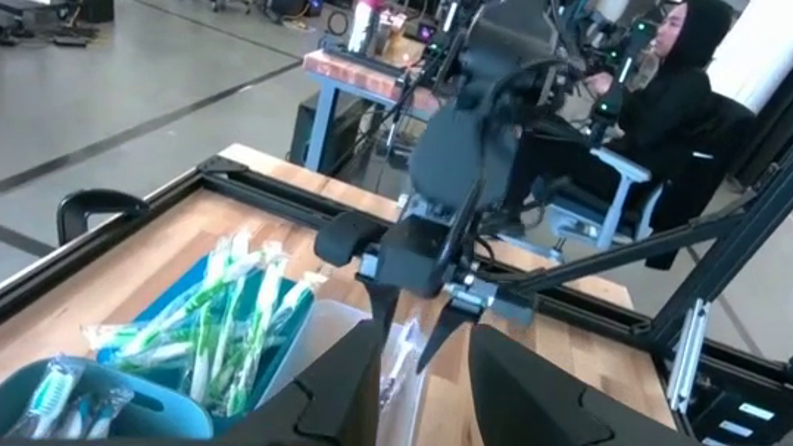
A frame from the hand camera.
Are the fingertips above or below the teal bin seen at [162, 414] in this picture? Above.
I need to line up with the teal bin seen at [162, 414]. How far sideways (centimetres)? 18cm to the left.
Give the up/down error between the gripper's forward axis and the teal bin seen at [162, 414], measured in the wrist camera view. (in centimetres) 17cm down.
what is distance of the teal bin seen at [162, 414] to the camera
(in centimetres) 36cm.
